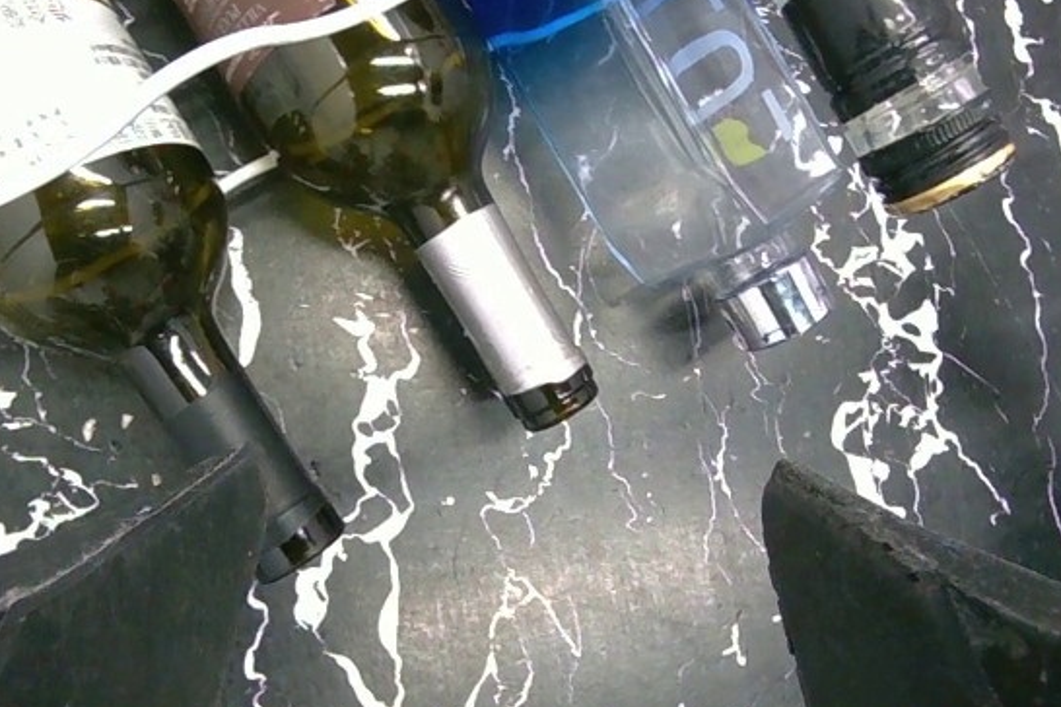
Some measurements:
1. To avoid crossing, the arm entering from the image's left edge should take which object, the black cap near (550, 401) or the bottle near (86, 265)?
The bottle.
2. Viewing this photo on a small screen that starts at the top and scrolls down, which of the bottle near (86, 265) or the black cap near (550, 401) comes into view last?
The black cap.
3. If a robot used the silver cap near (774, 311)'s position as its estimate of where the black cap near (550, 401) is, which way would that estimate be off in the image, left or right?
Right.
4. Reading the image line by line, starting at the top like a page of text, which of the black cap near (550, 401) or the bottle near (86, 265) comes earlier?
The bottle.
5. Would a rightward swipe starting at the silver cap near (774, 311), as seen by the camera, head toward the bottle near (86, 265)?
No.
